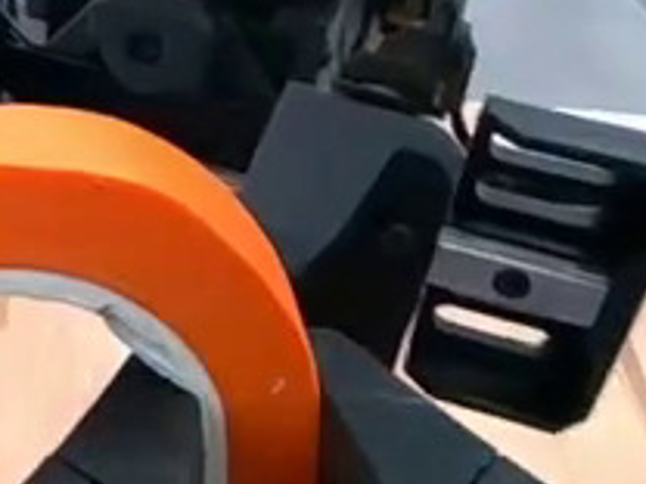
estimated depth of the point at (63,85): 187 mm
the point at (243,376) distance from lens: 88 mm
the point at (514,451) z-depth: 517 mm
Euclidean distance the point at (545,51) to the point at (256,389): 2899 mm
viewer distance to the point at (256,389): 88 mm
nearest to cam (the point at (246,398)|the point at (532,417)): the point at (246,398)
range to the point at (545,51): 2873 mm
